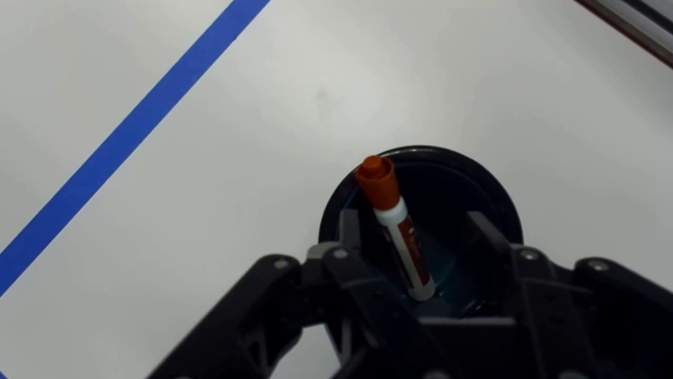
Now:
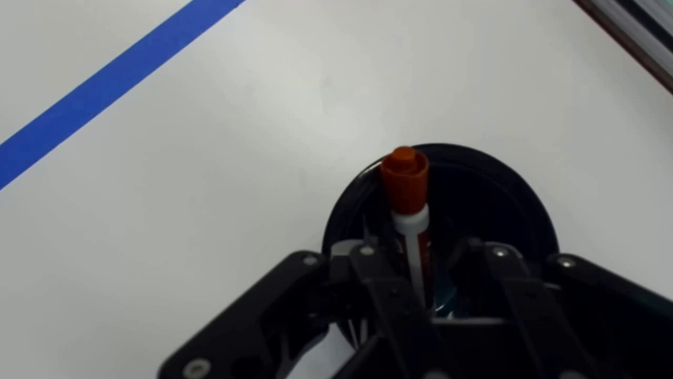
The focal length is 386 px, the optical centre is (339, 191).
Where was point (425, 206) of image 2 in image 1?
[400, 201]
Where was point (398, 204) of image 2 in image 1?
[376, 202]
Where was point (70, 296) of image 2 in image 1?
[134, 301]
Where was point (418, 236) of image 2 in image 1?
[398, 225]
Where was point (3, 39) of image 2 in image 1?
[53, 98]
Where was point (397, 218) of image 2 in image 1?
[378, 213]
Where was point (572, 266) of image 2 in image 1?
on the gripper
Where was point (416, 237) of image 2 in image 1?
[397, 227]
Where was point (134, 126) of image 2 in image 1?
[164, 156]
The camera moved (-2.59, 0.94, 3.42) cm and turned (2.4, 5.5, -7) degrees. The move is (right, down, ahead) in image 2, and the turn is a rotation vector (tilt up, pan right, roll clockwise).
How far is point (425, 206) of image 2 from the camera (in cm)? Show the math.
In image 1: (400, 201)
Lens distortion: small
With the camera's turn undone = (400, 201) rotated by (-2.4, -5.5, 7) degrees = (360, 222)
Disparity in x = 360 - 425 = -65 px
Pixels from centre = 360 - 339 = 21 px
Depth = (focal length × move right - pixels from centre × move ahead) / disparity = (386 × (-2.59) - 21 × 3.42) / (-65) = (-999.74 - 71.82) / (-65) = -1071.56 / (-65) = 16.5 cm
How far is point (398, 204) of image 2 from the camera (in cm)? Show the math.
In image 1: (376, 202)
Lens distortion: small
With the camera's turn undone = (376, 202) rotated by (-2.4, -5.5, 7) degrees = (336, 220)
Disparity in x = 336 - 398 = -62 px
Pixels from centre = 336 - 339 = -3 px
Depth = (focal length × move right - pixels from centre × move ahead) / disparity = (386 × (-2.59) - (-3) × 3.42) / (-62) = (-999.74 - (-10.26)) / (-62) = -989.48 / (-62) = 16.0 cm
